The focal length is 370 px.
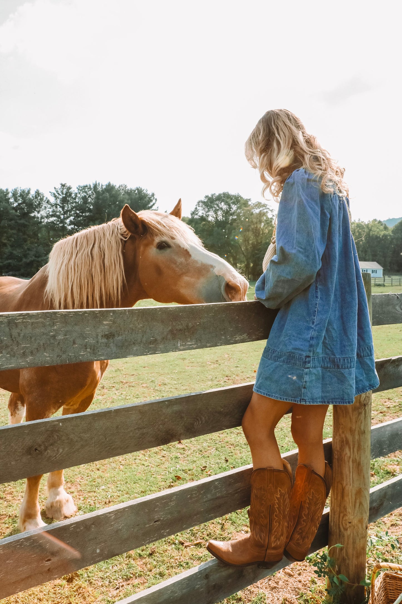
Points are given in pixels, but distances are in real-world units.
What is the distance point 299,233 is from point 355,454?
1345 millimetres

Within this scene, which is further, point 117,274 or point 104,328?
point 117,274

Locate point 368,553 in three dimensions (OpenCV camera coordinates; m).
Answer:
(1.17, 1.75, 2.59)

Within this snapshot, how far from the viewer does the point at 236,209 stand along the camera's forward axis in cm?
6694

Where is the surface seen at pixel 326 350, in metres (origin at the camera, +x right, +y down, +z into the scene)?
(0.55, 0.21, 1.64)

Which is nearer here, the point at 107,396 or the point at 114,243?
the point at 114,243

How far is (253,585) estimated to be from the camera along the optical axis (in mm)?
2426

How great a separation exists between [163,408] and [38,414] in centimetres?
169

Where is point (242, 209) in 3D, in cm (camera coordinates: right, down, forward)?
(726, -1604, 6462)

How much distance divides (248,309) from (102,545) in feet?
3.82

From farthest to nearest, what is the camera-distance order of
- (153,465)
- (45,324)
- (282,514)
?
(153,465), (282,514), (45,324)

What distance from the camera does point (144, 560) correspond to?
267 cm

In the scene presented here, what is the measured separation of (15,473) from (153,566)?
1.85 m

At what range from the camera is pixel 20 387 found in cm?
291

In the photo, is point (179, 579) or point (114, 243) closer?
point (179, 579)

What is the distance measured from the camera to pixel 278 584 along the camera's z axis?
2408 mm

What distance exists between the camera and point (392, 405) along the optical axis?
5766 mm

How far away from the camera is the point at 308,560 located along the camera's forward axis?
2.45 m

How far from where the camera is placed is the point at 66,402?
3.03 meters

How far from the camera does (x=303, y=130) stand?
1.81 meters

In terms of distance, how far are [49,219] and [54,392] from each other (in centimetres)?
4942

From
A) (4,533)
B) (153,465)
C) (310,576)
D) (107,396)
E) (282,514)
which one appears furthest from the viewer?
(107,396)

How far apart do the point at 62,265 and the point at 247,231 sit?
6017 centimetres
